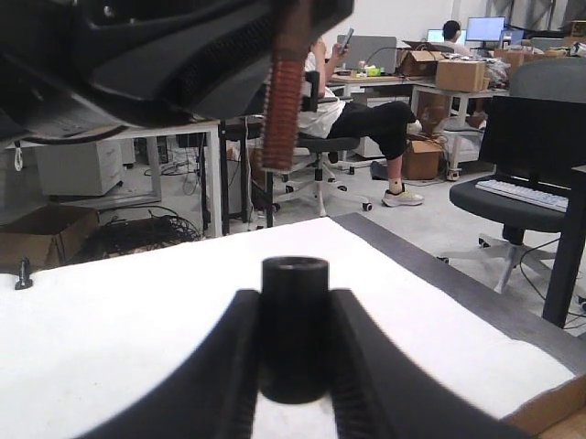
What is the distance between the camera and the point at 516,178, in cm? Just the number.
194.5

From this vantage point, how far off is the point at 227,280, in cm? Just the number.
65.8

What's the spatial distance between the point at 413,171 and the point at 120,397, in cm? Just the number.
284.6

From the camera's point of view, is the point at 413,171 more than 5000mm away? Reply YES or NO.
NO

